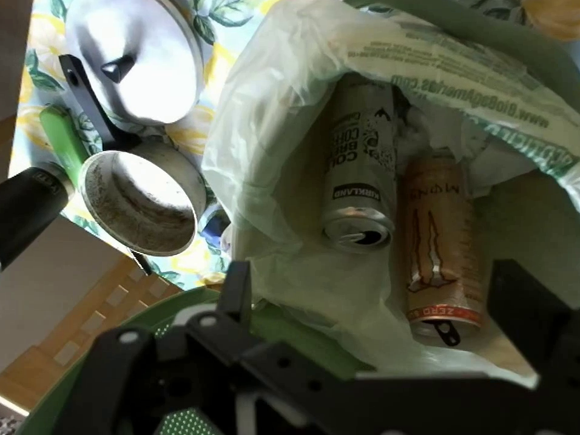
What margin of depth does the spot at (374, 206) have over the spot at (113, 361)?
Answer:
Close to 22.0 cm.
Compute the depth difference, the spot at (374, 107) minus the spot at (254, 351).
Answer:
By about 26.7 cm.
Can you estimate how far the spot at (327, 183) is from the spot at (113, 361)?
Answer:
Roughly 25.7 cm.
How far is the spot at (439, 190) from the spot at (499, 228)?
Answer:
About 7.0 cm apart.
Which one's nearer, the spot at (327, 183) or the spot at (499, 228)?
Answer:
The spot at (327, 183) is nearer the lens.
